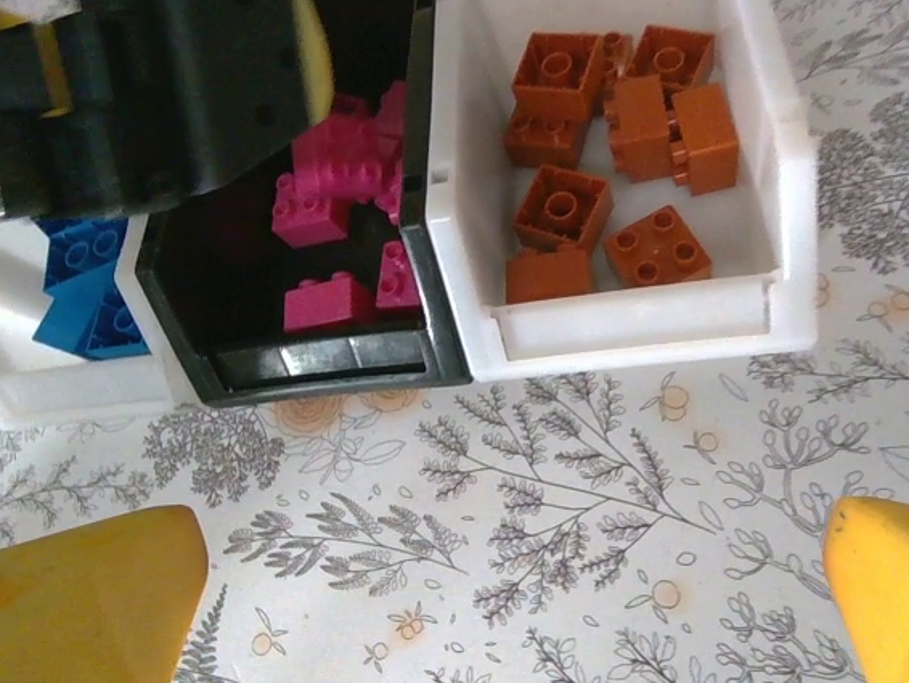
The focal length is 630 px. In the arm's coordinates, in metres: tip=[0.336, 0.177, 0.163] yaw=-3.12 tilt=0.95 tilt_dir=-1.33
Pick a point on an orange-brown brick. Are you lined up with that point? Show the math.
Orange-brown brick: pixel (654, 249)
Spot straight below the gripper: (638, 580)
Gap right in the image ≈ 0.022 m
Gap up in the image ≈ 0.116 m
Image right, in the arm's axes = (cos(yaw), sin(yaw)) = (cos(-3.12), sin(-3.12)) = (-1.000, -0.022)
Image up, in the arm's axes = (-sin(yaw), cos(yaw)) = (0.022, -1.000)
Move = gap right · image right + gap up · image up = 0.022 · (-1.000, -0.022) + 0.116 · (0.022, -1.000) = (-0.019, -0.116) m
Target = tip + move = (0.336, 0.177) + (-0.019, -0.116) = (0.317, 0.061) m
Distance to move = √((-0.019)² + (-0.116)²) = 0.118 m
Lined up (within 0.02 m)? 0.118 ≥ 0.02, so no
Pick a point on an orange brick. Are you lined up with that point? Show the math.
Orange brick: pixel (554, 274)
Spot straight below the gripper: (638, 580)
Gap right in the image ≈ -0.015 m
Gap up in the image ≈ 0.105 m
Image right, in the arm's axes = (cos(yaw), sin(yaw)) = (cos(-3.12), sin(-3.12)) = (-1.000, -0.022)
Image up, in the arm's axes = (-sin(yaw), cos(yaw)) = (0.022, -1.000)
Move = gap right · image right + gap up · image up = -0.015 · (-1.000, -0.022) + 0.105 · (0.022, -1.000) = (0.017, -0.105) m
Target = tip + move = (0.336, 0.177) + (0.017, -0.105) = (0.353, 0.072) m
Distance to move = √(0.017² + (-0.105)²) = 0.106 m
Lined up (within 0.02 m)? 0.106 ≥ 0.02, so no
